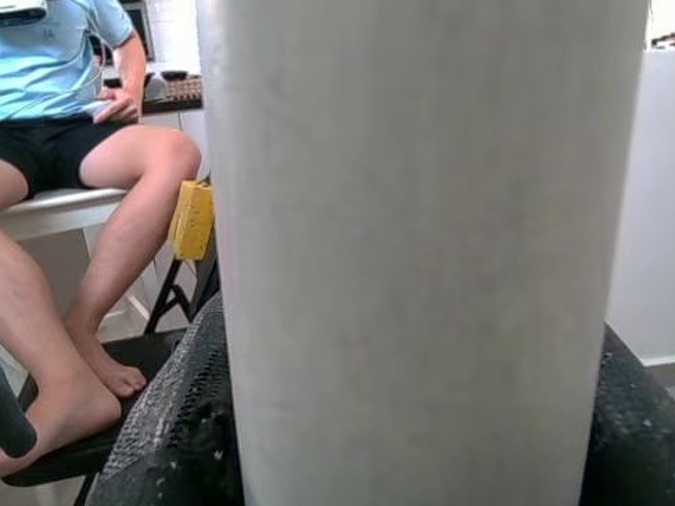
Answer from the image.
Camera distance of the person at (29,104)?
47.6 inches.

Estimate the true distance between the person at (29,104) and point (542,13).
54.7 inches.

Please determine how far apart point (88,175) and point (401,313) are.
49.3 inches.

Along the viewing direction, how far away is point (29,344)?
35.6 inches.

